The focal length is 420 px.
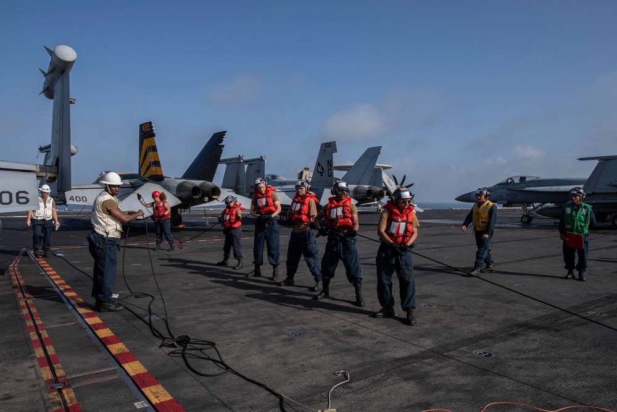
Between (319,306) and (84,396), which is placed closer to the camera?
(84,396)

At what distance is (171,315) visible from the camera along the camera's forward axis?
6.18m

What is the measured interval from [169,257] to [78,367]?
8.16m

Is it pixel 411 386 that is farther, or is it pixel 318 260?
pixel 318 260

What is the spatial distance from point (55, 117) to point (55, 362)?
6.07 metres

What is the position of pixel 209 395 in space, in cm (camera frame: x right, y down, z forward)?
(-87, 165, 365)

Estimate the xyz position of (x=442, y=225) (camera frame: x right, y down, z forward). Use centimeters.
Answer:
(859, 122, 2669)

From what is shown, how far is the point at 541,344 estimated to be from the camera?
4844 mm

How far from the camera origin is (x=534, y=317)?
602 cm

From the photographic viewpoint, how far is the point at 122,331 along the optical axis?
17.6ft

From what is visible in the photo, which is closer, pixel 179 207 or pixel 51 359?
pixel 51 359

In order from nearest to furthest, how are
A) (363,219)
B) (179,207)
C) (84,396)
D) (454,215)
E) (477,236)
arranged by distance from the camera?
(84,396), (477,236), (179,207), (363,219), (454,215)

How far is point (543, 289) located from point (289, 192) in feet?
70.6

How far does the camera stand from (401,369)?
13.7 ft

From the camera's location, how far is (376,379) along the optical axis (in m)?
3.93

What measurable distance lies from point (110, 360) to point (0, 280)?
5991mm

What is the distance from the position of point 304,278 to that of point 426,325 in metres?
3.79

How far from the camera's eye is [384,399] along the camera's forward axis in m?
3.54

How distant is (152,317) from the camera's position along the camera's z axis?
19.7ft

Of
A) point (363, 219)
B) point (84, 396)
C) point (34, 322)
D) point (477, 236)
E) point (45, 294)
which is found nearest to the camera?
point (84, 396)

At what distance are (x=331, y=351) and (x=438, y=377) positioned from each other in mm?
1200

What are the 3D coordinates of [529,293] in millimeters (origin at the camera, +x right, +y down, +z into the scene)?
(4003, 1585, 7543)

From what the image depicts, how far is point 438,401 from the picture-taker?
351cm
